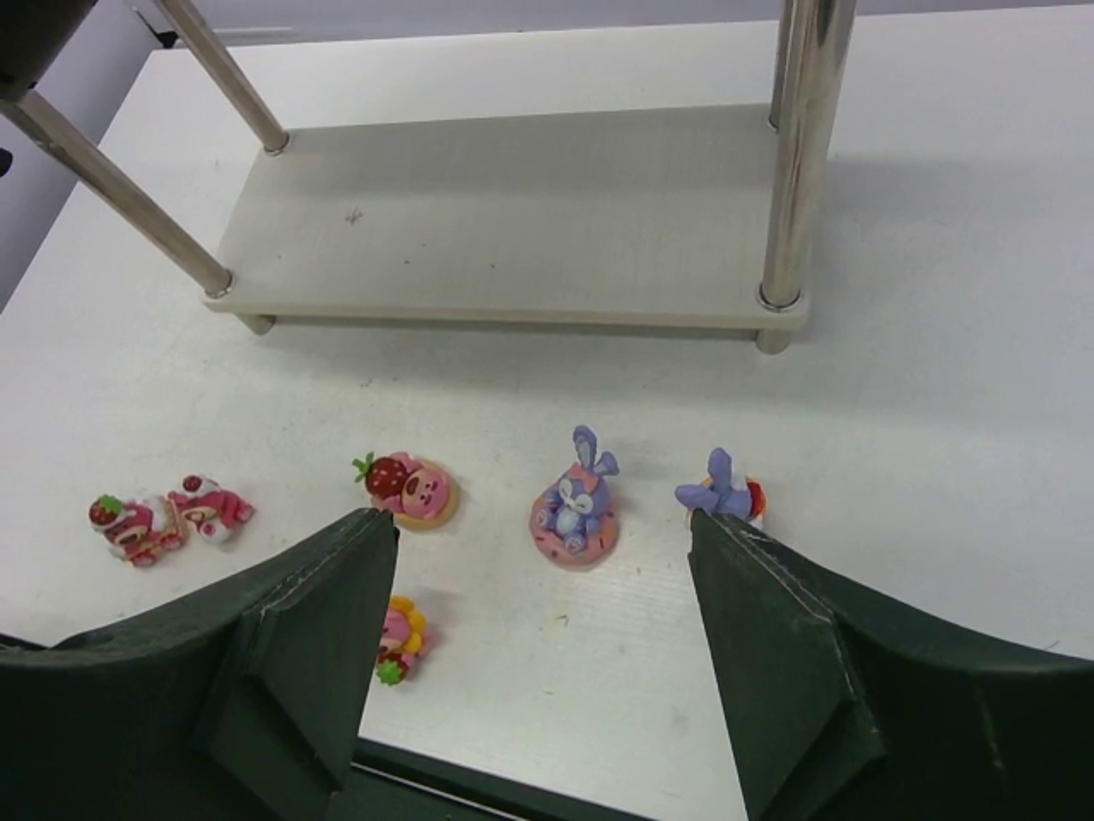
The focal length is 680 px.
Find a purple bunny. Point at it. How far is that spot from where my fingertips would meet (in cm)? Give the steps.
Where the fingertips would meet: at (530, 493), depth ≈ 14.9 cm
Purple bunny: at (575, 503), depth ≈ 45.4 cm
Ahead = object depth − fingertip depth = 45.4 − 14.9 = 30.5 cm
Right of the fingertips ≈ 2.4 cm
Down from the fingertips ≈ 4.6 cm
Straight-line distance = √(ahead² + right² + down²) = √(30.5² + 2.4² + 4.6²) = 30.9 cm
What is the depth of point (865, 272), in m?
0.522
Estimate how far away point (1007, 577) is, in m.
0.416
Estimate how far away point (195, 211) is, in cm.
72.2
